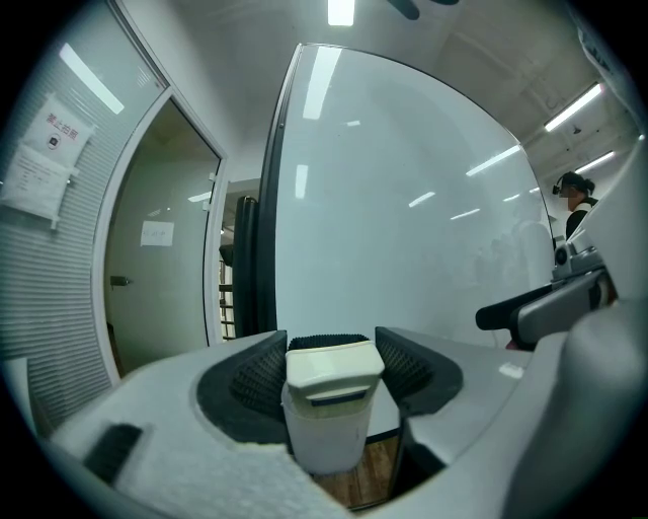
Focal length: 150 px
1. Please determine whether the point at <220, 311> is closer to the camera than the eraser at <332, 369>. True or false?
False
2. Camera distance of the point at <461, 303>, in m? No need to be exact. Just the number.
0.17
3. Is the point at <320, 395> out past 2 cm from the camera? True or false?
True
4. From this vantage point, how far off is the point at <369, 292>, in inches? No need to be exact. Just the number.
6
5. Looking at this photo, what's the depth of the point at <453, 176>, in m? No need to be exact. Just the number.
0.19
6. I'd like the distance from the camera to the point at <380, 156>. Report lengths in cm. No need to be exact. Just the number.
17
